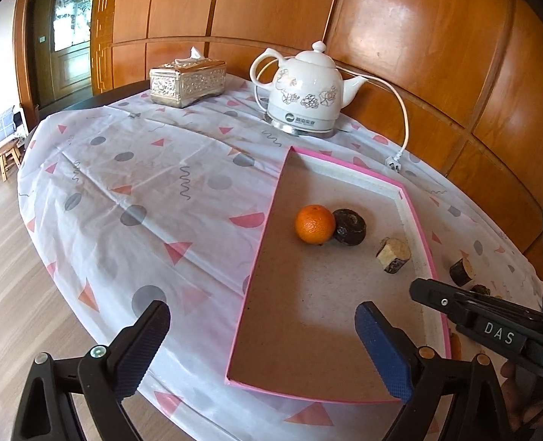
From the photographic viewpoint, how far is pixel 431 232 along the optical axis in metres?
0.31

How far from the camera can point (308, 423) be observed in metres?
0.11

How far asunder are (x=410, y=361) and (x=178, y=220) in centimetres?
22.0

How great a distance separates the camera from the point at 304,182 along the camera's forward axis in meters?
0.30

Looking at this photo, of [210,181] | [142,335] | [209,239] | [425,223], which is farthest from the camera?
[425,223]

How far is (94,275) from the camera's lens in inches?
6.42

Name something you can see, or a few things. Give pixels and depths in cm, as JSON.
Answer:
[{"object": "orange", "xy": [314, 225], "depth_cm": 20.9}, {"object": "kettle", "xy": [303, 93], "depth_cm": 37.2}, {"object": "pink tray", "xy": [301, 306], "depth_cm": 17.9}]

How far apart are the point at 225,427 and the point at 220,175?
0.27 metres

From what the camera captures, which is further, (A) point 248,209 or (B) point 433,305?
(A) point 248,209

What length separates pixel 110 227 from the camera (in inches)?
7.60

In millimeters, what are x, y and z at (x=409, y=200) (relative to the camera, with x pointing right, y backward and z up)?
(196, -290, 31)

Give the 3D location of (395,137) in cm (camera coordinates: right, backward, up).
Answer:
(29.5, -46.9, 20.0)

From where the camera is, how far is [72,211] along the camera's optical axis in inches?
7.71

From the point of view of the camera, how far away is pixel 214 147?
329 millimetres

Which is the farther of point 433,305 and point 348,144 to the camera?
point 348,144

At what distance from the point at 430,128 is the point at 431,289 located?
451 millimetres

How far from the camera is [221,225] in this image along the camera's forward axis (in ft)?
0.74

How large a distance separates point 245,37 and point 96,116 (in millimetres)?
445
